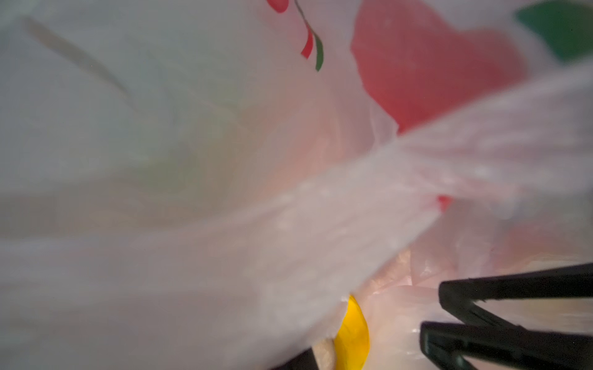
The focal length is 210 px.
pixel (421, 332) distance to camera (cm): 10.3
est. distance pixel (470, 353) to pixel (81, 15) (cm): 24.8
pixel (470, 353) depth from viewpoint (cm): 8.8
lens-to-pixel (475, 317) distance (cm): 10.9
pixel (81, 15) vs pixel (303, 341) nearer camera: pixel (303, 341)
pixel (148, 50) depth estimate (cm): 12.9
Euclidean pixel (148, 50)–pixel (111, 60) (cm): 2.1
